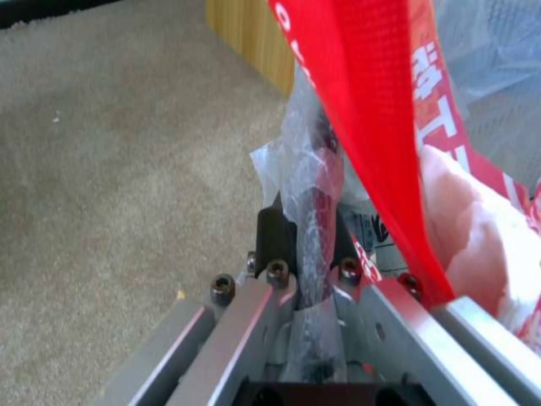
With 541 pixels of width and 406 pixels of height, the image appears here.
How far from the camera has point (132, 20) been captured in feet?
2.76

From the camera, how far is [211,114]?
65.9 centimetres

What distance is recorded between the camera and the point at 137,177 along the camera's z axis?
0.53 metres

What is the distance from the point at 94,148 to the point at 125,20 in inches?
17.63

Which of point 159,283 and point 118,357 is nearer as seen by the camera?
point 118,357

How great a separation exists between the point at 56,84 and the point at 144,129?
252 millimetres

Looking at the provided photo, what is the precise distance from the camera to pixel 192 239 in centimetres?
48.0

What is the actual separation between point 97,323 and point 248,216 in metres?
0.27

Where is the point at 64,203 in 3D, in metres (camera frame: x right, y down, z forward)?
(-0.367, -0.001, 0.481)

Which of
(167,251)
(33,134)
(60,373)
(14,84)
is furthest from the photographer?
(14,84)

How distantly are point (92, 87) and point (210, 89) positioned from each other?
27.9 centimetres

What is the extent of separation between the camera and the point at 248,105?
2.276ft

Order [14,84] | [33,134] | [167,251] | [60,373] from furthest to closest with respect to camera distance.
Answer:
[14,84], [33,134], [167,251], [60,373]

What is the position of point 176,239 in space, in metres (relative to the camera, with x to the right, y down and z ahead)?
(-0.164, 0.045, 0.476)

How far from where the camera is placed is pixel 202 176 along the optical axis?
555mm

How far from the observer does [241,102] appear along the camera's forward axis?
696 millimetres

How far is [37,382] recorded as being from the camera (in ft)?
1.13

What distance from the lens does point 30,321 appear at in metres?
0.38

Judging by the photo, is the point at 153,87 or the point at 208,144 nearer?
the point at 208,144

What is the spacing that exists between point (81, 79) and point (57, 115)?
0.355 ft

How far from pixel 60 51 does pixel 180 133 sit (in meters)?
0.41

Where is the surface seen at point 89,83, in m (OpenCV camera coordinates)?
(-0.442, -0.220, 0.658)

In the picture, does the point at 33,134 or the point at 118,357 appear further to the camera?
the point at 33,134
